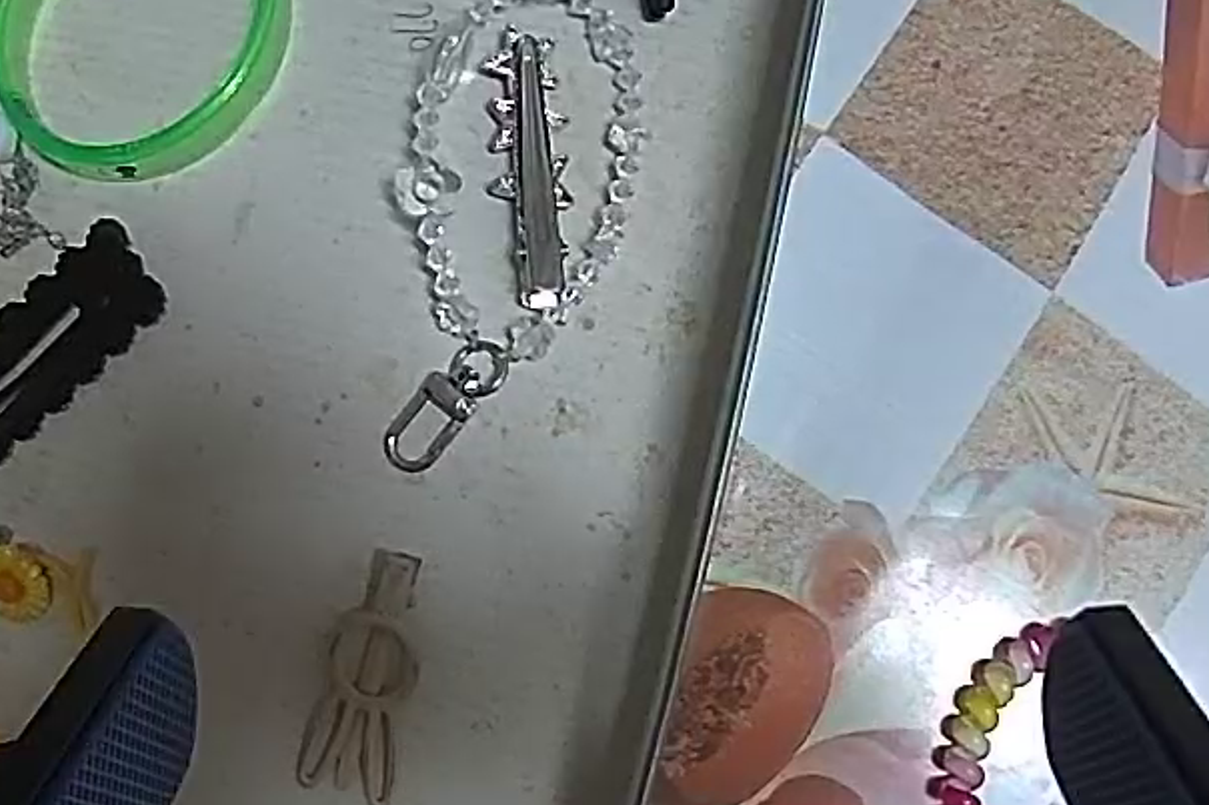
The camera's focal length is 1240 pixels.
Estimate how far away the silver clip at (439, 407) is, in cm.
26.7
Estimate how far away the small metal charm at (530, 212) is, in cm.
27.7
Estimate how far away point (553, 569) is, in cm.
25.2
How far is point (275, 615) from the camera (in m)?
0.250
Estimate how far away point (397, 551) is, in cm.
25.3
